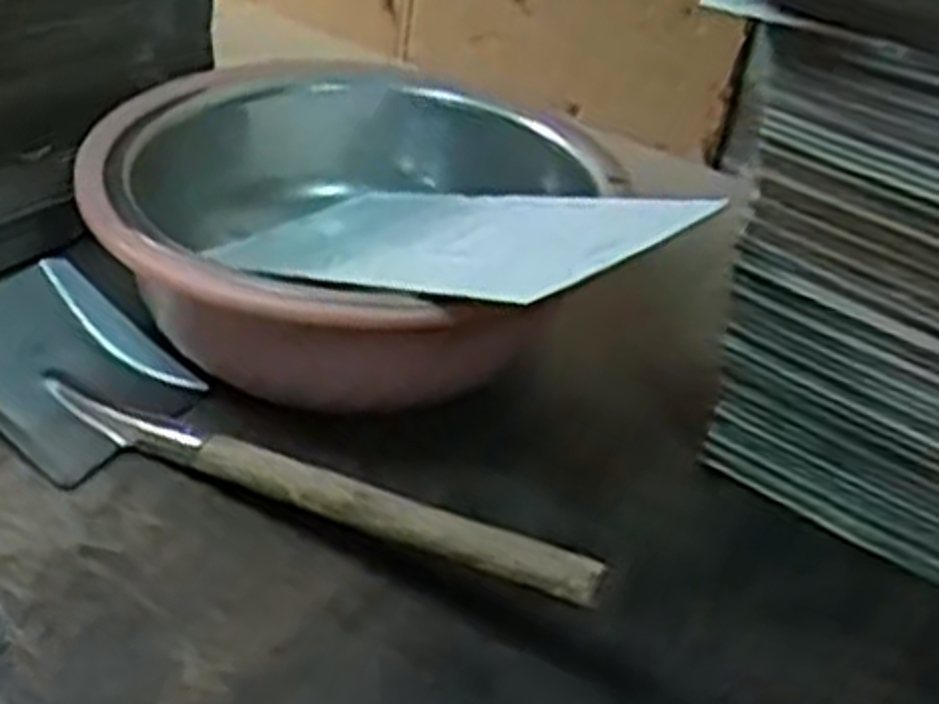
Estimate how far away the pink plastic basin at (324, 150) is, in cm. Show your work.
Endpoints: (74, 187), (630, 187)
Physical size ≈ 39.0 cm
Apparent size = 630 - 74 = 556 px
Focal length ≈ 1280 px
Depth = focal length × physical size / apparent size = 1280 × 39.0 / 556 = 89.8 cm
